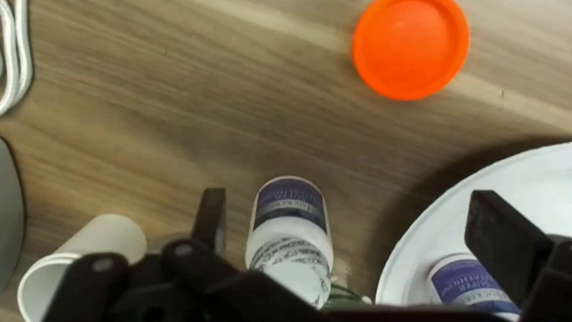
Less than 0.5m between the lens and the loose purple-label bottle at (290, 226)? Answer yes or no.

yes

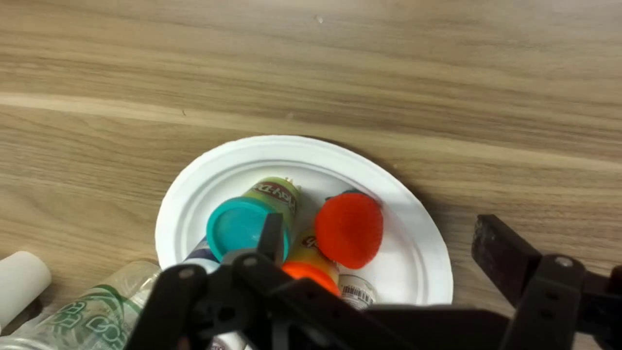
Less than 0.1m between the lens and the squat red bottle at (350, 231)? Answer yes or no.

no

